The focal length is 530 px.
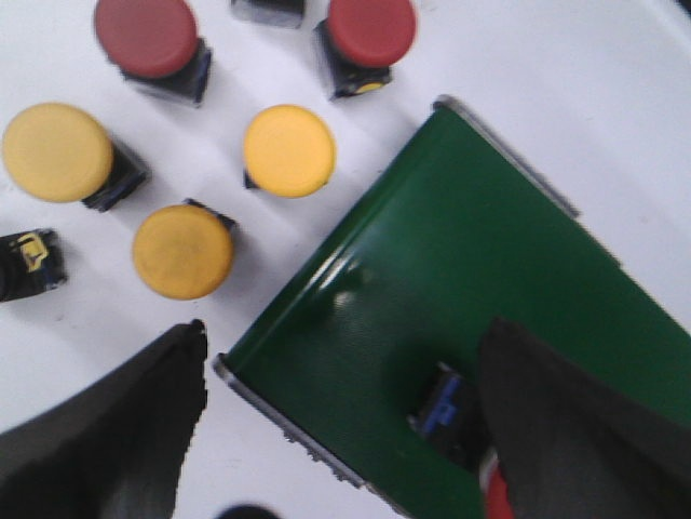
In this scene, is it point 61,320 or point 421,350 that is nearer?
point 421,350

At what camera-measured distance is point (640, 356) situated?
0.252 m

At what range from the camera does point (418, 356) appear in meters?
0.232

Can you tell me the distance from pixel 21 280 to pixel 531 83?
282 mm

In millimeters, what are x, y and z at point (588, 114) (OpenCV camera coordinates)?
(144, -72, 318)

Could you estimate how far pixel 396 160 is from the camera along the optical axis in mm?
235

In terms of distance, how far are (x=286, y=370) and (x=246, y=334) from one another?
23 millimetres

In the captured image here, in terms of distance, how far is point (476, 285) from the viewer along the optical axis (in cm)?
23.6

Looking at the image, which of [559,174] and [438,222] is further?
[559,174]

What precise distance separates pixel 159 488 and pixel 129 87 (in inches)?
8.96

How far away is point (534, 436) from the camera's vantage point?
93 millimetres

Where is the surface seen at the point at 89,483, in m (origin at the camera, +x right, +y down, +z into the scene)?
(-0.034, 0.033, 0.071)

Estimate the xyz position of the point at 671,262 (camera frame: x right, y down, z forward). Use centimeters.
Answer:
(20.0, 1.6, 33.0)

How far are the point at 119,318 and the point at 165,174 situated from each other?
3.06 inches

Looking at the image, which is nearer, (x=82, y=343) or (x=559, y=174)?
(x=82, y=343)

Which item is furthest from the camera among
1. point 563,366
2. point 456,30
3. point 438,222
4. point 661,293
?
point 661,293

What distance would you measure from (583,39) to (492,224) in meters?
0.157

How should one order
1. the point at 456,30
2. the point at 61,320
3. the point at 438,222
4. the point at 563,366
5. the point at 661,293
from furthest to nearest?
1. the point at 661,293
2. the point at 456,30
3. the point at 61,320
4. the point at 438,222
5. the point at 563,366

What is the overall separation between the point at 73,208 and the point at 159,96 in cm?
7.0

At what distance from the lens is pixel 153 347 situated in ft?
0.343

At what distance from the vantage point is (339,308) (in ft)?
0.737

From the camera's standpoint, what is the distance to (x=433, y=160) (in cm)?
23.0

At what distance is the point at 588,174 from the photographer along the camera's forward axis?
318mm
